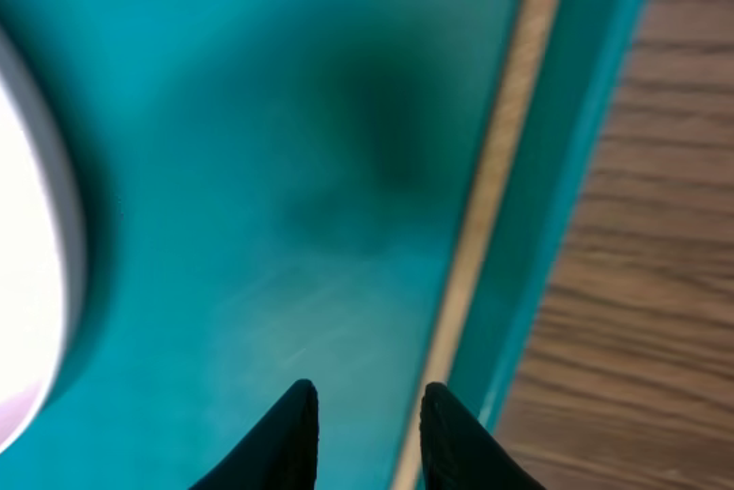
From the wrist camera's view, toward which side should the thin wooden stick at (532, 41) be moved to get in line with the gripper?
left
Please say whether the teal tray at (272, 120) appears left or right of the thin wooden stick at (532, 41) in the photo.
left
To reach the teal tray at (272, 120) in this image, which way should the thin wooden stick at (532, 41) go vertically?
down
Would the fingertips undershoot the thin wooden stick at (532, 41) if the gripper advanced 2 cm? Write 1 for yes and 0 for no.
1
